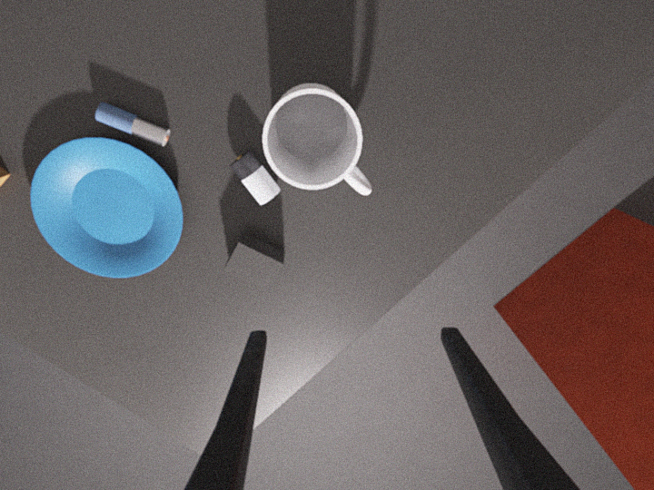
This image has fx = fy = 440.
Operator: Are my finger tips less than 21 centimetres off from the mug at (x=314, y=139)? True or false?
Robot: false
Operator: Work out how far the battery at (x=132, y=123) is from the camera's viewpoint. Roughly is fine. Say it as you would aloud.
Robot: forty-two centimetres
Operator: From the jaws, how far left or right is the plate at (x=106, y=207)? Roughly is fine. Say it as you would aloud.
Robot: twenty-three centimetres left
Operator: Which one's closer to my fingers, the battery at (x=254, y=177) or pixel (x=33, y=185)?
Robot: the battery at (x=254, y=177)
Operator: Tool tip moves 10 centimetres along its heading. Still short of the plate at (x=106, y=207) afterwards? True or false?
Robot: true
Operator: How far forward along the gripper's pointing direction does pixel (x=91, y=210) sit relative to the gripper's fingertips? Roughly is fine. Say it as you would aloud.
Robot: thirty-five centimetres
